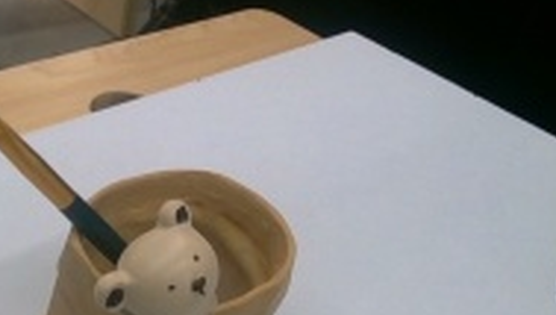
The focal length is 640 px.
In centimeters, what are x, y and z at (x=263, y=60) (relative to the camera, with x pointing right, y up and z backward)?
(-1.3, 7.7, -51.0)

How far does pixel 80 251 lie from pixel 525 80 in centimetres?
111.6

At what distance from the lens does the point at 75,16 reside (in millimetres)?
2061

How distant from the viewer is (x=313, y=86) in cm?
49.1

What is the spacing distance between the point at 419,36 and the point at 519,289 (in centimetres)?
98.0

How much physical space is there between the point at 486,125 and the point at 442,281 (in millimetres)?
195

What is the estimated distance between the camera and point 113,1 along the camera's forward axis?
6.494 ft

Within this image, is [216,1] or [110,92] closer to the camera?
[110,92]

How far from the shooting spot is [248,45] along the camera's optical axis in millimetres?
567

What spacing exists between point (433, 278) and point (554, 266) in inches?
3.21

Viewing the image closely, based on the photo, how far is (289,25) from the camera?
2.059 ft

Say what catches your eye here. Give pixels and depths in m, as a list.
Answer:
- wooden brush (25, 166): 0.174 m

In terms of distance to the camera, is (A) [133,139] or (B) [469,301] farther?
(A) [133,139]

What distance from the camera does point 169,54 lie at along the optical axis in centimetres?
51.9

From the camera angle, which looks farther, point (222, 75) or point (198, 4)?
point (198, 4)

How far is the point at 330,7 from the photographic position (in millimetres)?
1390

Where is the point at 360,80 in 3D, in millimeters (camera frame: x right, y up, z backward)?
(62, 60, -516)

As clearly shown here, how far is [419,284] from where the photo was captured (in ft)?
1.117
